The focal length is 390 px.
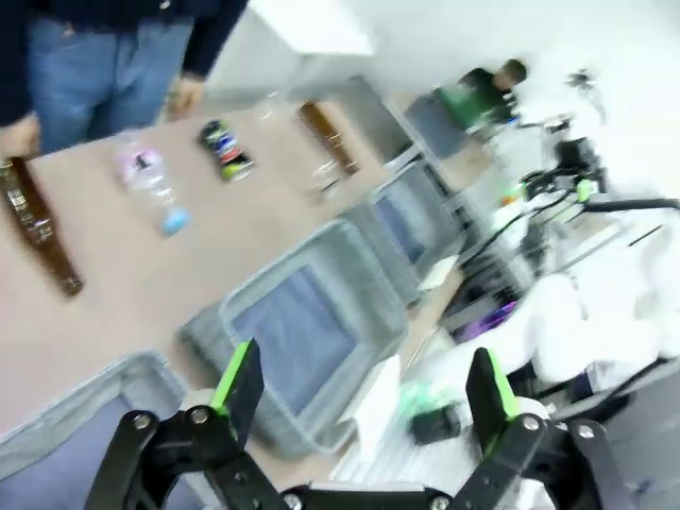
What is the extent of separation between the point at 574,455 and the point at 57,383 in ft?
1.380

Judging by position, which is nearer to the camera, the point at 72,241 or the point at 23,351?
the point at 23,351

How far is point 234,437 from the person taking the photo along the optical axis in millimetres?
89

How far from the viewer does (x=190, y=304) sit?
49.7 centimetres

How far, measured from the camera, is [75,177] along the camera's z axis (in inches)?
18.01

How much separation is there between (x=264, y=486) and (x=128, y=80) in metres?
0.699

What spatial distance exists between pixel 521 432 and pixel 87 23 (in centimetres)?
64.5

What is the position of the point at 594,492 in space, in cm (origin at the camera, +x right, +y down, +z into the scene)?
(6.0, 5.2, 6.2)

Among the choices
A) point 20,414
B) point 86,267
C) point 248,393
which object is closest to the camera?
point 248,393

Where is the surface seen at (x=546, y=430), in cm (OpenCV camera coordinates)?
(5.7, 4.5, 8.5)

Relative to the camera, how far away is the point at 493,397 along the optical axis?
4.16 inches

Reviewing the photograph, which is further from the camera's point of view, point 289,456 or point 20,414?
point 289,456

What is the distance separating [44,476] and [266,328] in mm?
366

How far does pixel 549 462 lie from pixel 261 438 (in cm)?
42.1

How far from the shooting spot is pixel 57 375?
0.315m

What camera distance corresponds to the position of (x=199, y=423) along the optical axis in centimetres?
9.1

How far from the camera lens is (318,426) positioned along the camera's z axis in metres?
0.502

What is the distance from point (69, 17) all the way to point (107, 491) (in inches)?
23.34

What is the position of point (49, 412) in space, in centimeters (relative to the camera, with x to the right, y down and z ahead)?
(-24.7, 13.1, 25.6)

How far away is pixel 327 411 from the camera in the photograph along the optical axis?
1.728 ft

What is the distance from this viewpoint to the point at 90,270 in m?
0.414

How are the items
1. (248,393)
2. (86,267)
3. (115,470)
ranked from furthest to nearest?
1. (86,267)
2. (248,393)
3. (115,470)

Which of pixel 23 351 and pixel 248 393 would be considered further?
pixel 23 351
